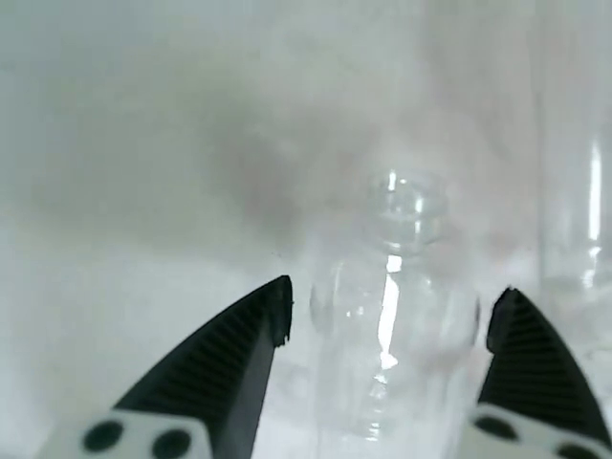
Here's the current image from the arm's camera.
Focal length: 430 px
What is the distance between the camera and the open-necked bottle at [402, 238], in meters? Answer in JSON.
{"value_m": 0.126}
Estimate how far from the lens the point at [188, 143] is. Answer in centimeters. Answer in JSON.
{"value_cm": 11.4}
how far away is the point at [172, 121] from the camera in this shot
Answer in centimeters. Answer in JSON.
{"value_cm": 11.2}
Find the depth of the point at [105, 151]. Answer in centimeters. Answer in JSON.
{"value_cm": 11.6}
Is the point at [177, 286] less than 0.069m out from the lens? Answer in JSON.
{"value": false}
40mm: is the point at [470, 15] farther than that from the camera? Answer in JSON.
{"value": true}
